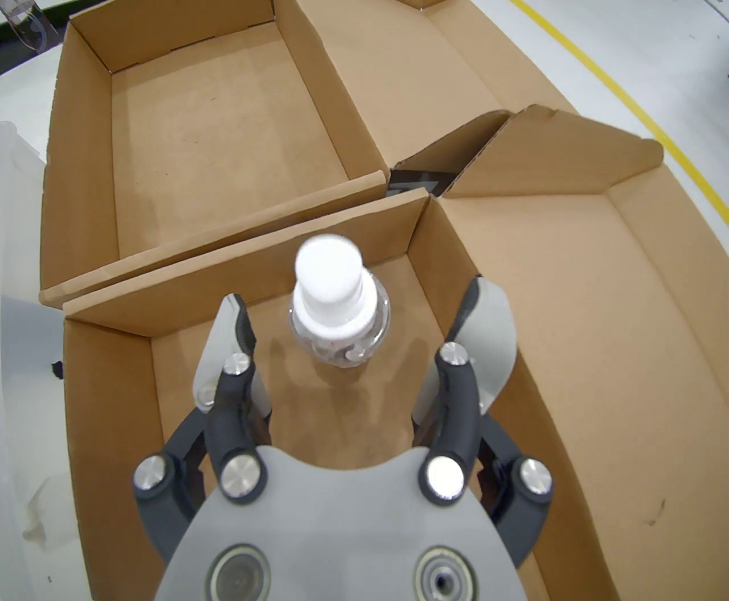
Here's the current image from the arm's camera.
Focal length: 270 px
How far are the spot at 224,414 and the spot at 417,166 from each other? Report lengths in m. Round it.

0.15 m

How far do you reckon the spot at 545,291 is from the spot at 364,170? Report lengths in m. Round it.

0.14 m

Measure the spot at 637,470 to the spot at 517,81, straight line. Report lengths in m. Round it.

0.36 m

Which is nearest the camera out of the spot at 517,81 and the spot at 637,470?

The spot at 637,470

